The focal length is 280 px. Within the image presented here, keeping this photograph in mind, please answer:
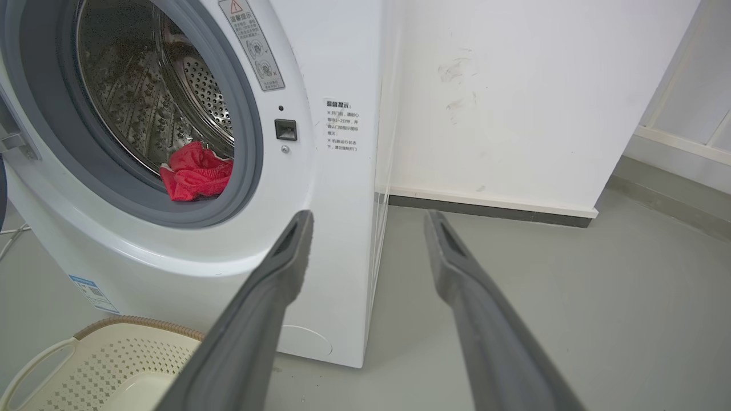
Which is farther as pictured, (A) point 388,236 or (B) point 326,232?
(A) point 388,236

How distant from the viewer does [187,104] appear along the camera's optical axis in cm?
69.1

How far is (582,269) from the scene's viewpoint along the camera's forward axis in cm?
79.2

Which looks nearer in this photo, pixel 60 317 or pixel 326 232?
pixel 326 232

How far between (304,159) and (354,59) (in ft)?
0.405

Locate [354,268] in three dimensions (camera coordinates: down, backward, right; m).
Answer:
(0.090, -0.376, -0.012)

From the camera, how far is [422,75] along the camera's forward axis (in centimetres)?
78.9

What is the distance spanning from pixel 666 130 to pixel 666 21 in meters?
0.692

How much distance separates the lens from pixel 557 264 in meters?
0.806

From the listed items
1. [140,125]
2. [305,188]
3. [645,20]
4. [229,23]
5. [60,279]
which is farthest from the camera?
[60,279]

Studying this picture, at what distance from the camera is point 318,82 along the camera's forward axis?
0.249 m

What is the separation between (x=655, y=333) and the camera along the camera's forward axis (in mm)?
623

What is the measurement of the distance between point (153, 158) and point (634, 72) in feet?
3.714

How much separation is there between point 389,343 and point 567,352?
0.388 meters

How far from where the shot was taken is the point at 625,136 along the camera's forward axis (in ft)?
2.492

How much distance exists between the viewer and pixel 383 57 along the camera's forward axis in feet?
0.774

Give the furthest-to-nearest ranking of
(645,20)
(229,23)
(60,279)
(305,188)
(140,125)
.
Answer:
(60,279) → (645,20) → (140,125) → (305,188) → (229,23)

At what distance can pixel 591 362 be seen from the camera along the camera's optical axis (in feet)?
1.874

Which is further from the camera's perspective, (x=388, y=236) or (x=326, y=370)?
(x=388, y=236)

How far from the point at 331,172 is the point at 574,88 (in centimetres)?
77.6

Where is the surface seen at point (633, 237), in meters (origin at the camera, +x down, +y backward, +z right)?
(0.125, -0.905, 0.902)

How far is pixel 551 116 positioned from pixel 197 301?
3.162ft

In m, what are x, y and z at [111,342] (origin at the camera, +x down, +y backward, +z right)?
(0.251, -0.472, -0.446)
